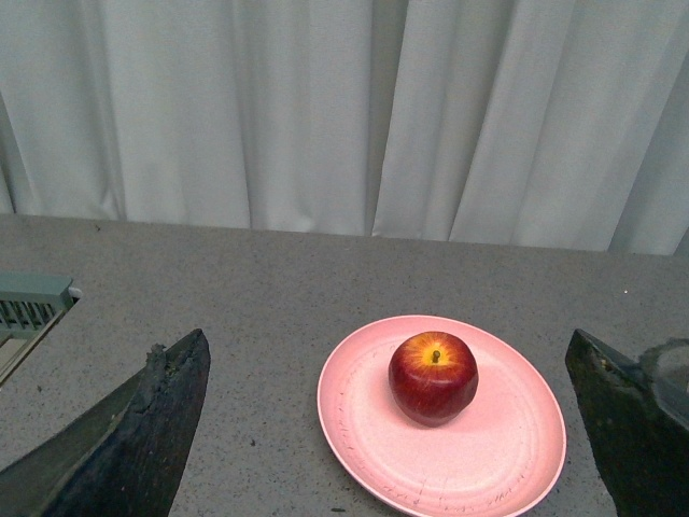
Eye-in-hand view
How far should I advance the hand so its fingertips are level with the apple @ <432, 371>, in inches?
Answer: 7.7 in.
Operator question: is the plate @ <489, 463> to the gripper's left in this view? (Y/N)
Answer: N.
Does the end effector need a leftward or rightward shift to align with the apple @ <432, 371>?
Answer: Right.
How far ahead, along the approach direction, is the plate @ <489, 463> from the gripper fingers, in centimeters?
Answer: 15.6 cm.
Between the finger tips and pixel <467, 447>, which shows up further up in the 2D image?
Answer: The finger tips.
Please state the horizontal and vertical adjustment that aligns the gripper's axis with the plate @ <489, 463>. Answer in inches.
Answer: Right 4.6 in, then down 10.5 in.
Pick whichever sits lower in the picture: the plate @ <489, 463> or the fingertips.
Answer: The plate @ <489, 463>.
